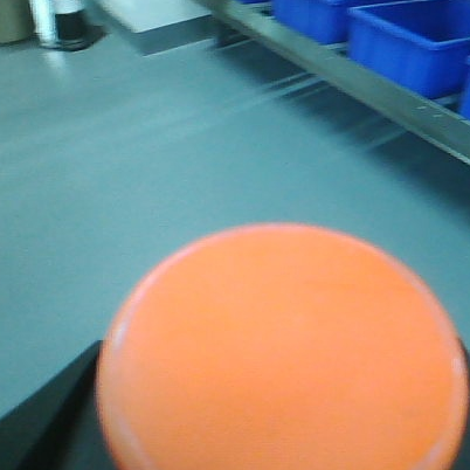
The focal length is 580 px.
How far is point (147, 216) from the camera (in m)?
1.77
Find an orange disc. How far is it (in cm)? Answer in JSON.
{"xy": [282, 366], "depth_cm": 8.9}
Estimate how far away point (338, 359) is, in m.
0.09
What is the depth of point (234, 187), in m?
1.88
